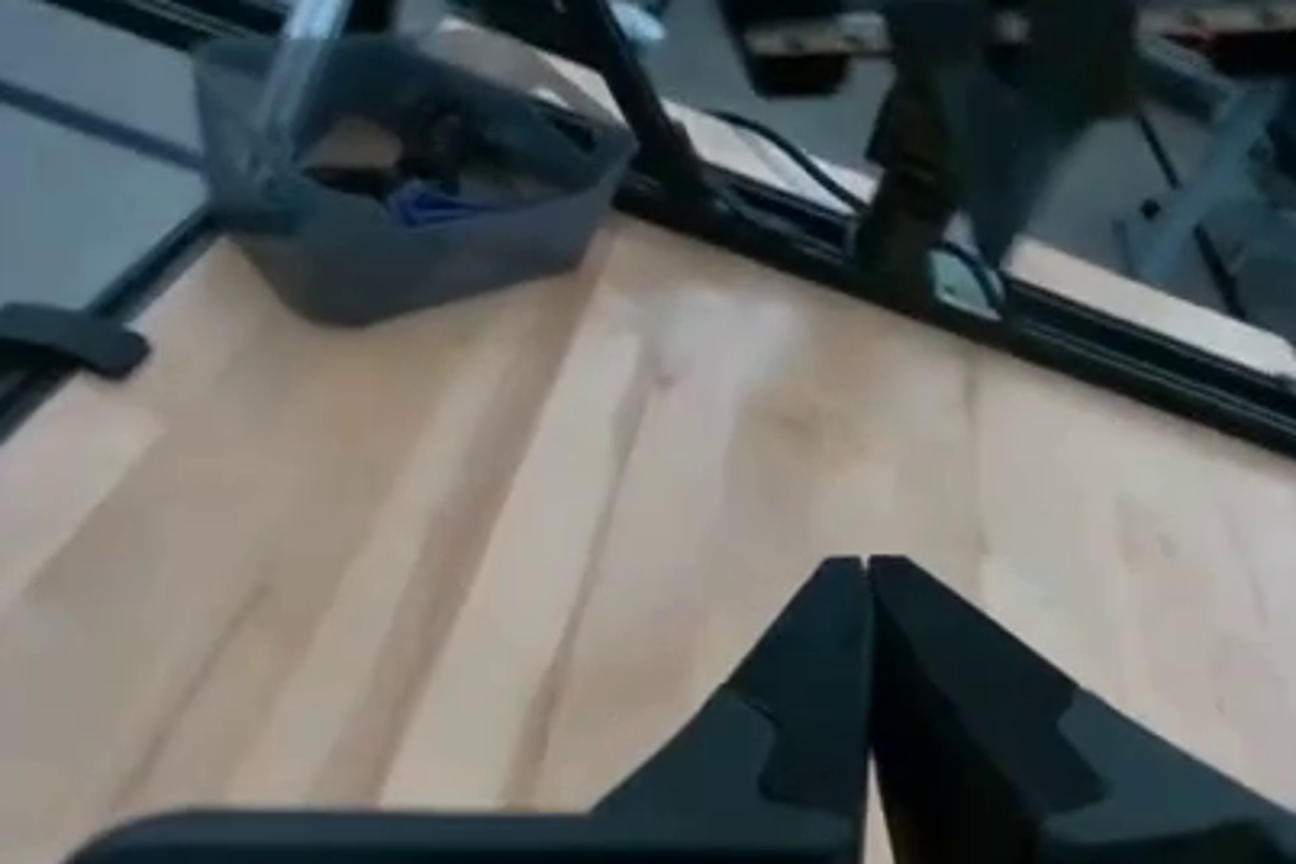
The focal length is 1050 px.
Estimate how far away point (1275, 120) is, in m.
2.905
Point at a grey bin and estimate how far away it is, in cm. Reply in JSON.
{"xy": [356, 269], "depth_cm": 48.2}
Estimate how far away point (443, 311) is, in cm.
53.7
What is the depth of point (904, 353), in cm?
65.7
